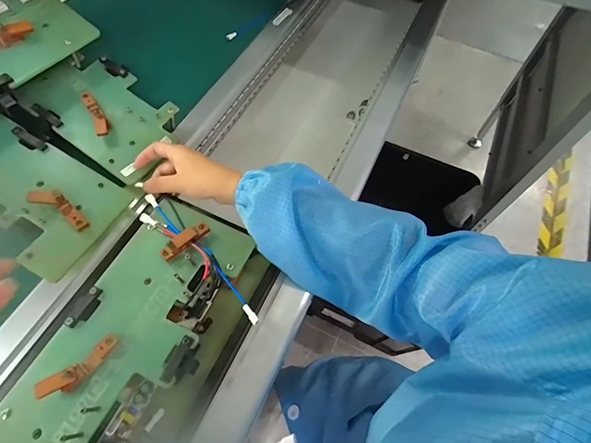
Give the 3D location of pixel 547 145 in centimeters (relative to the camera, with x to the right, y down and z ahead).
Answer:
(65.0, -19.7, 85.3)

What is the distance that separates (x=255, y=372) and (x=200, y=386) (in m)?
0.06

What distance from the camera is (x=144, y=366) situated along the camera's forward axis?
1.077ft

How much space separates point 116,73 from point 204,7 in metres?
0.24

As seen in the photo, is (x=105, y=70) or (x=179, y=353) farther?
(x=105, y=70)

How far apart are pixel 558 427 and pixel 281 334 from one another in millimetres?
265

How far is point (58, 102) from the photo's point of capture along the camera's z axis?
452 millimetres

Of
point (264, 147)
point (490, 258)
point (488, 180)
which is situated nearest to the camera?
point (490, 258)

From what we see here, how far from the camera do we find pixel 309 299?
39.9 centimetres

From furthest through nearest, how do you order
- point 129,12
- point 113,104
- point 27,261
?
point 129,12
point 113,104
point 27,261

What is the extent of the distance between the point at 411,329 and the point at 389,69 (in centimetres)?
46.4

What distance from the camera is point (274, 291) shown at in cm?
40.6

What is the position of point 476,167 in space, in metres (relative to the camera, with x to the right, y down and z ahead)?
(0.888, -0.263, 1.619)

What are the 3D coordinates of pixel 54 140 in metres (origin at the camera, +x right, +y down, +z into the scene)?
(-0.313, -0.105, 0.432)

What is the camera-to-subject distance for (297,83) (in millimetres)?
737

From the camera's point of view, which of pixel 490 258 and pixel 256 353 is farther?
pixel 256 353

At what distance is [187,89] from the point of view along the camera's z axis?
1.891 ft

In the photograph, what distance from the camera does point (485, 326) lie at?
25.3 cm

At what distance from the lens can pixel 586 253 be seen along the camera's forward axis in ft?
4.60

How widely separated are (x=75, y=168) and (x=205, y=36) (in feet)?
1.13

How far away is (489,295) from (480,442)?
10.4cm

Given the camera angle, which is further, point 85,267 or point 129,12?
point 129,12

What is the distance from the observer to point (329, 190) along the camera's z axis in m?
0.43
